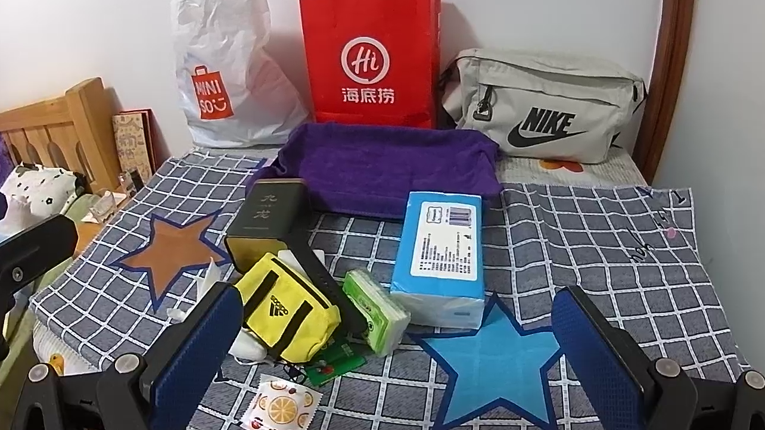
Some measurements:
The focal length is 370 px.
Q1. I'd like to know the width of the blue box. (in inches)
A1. 3.4 inches

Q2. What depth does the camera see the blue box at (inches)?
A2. 13.7 inches

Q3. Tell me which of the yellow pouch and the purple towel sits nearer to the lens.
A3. the yellow pouch

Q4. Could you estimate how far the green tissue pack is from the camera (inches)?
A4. 12.0 inches

